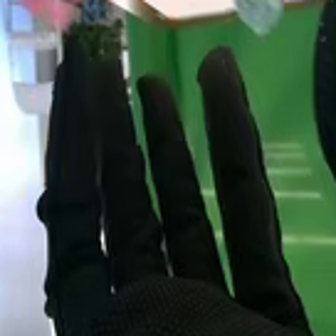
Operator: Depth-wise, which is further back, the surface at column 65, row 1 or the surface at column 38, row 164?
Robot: The surface at column 38, row 164.
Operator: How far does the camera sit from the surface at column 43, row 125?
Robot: About 2.74m.
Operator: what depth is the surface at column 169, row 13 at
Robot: About 0.37m.
